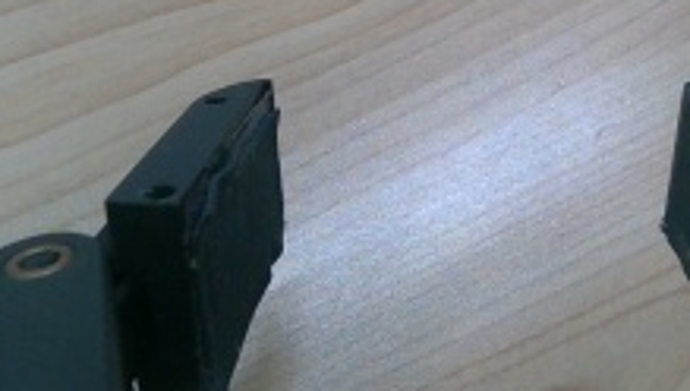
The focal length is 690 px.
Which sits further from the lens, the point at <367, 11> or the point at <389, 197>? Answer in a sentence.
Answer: Ranking the point at <389, 197> and the point at <367, 11> by depth, the farther comes out as the point at <367, 11>.
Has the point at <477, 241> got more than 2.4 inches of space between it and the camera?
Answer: Yes.
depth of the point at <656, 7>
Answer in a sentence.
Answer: Along the camera's viewing axis, the point at <656, 7> is 6.7 inches out.
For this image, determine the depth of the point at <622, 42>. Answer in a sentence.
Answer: The point at <622, 42> is at a depth of 6.4 inches.
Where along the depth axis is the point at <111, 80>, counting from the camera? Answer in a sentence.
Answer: From the viewpoint of this photo, the point at <111, 80> is 5.9 inches away.
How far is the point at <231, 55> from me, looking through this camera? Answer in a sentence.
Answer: Seen from the camera, the point at <231, 55> lies at a depth of 6.1 inches.
